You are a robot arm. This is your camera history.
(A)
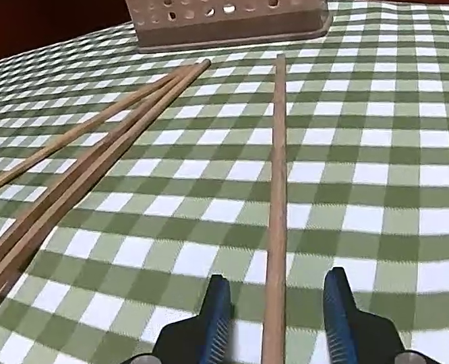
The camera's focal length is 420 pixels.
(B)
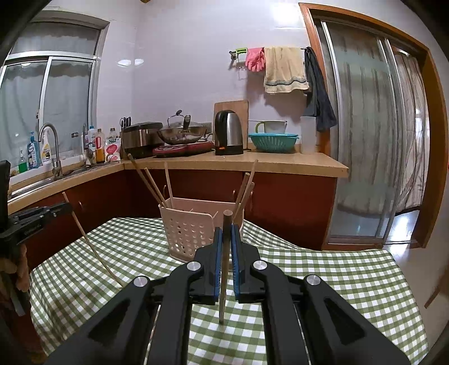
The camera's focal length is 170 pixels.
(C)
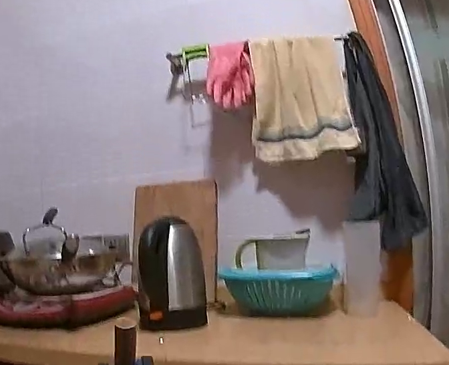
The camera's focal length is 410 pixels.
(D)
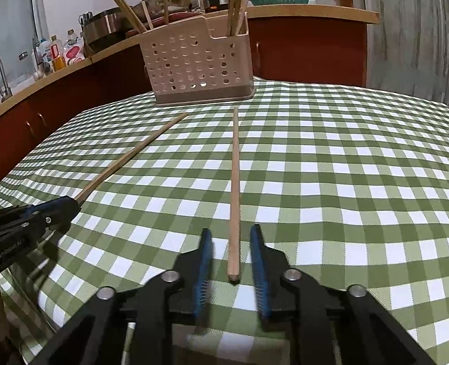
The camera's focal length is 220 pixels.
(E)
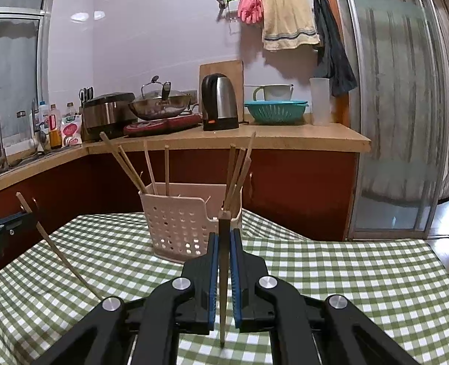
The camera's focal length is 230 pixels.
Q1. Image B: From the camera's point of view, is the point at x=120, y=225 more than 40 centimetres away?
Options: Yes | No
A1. Yes

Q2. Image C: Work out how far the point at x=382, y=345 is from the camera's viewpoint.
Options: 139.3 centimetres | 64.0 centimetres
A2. 64.0 centimetres

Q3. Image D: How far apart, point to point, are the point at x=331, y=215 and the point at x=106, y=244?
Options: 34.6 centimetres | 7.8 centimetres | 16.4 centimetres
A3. 16.4 centimetres

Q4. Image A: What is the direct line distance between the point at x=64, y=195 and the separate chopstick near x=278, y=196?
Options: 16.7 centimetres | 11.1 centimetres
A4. 11.1 centimetres

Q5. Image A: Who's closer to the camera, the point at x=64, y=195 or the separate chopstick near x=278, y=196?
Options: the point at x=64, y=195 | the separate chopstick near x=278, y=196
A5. the separate chopstick near x=278, y=196

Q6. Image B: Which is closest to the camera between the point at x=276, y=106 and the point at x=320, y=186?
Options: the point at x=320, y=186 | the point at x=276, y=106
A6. the point at x=320, y=186

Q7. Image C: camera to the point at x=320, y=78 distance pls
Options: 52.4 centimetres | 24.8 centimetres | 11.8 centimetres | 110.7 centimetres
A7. 110.7 centimetres

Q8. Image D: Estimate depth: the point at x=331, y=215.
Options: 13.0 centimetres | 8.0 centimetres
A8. 13.0 centimetres

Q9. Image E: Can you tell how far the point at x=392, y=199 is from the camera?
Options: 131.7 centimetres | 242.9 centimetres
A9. 131.7 centimetres

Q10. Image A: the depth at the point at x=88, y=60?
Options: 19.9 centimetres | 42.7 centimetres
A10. 42.7 centimetres

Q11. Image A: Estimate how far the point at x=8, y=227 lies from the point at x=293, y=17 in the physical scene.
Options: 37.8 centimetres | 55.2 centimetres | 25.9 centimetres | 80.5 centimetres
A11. 25.9 centimetres

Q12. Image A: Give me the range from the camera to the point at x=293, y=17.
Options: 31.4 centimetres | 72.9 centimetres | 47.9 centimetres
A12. 31.4 centimetres

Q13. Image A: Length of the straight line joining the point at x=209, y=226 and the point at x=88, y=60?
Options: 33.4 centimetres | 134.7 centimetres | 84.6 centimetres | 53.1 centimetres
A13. 33.4 centimetres

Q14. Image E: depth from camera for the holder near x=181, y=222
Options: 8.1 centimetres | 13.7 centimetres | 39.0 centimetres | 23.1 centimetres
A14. 39.0 centimetres

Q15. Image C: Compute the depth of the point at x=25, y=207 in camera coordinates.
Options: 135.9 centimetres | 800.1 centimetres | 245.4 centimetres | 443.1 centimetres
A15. 135.9 centimetres

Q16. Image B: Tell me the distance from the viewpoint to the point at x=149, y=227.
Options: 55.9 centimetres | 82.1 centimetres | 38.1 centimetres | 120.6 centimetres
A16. 55.9 centimetres

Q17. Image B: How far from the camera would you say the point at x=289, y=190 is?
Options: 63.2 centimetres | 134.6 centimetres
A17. 63.2 centimetres

